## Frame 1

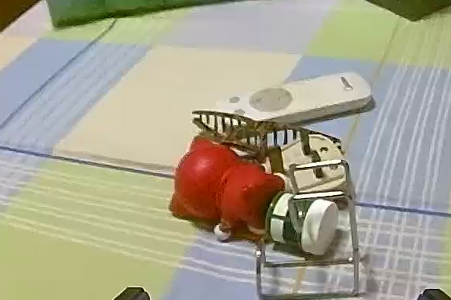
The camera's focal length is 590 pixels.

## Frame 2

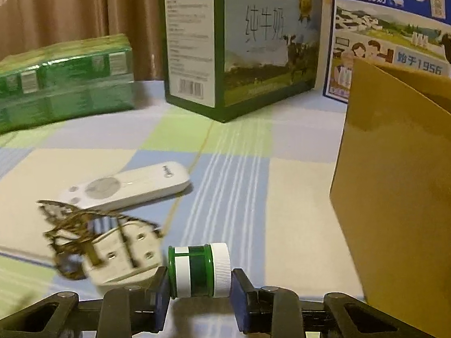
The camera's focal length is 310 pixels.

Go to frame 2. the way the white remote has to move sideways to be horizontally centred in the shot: right.
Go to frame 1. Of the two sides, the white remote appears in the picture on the right.
